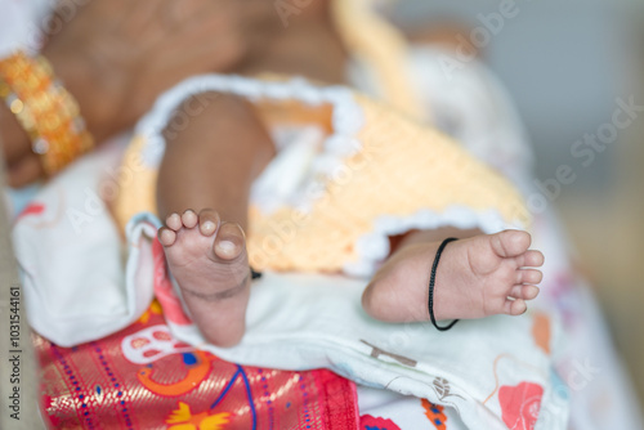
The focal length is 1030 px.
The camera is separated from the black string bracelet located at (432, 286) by 42.5 cm.
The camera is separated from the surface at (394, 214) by 50.2 cm.
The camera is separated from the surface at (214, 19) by 60.1 cm.
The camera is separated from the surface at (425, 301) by 42.9 cm.
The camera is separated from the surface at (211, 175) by 47.7 cm.
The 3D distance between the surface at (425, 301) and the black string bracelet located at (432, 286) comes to 0.8 cm.
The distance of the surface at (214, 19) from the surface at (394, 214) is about 18.0 cm.
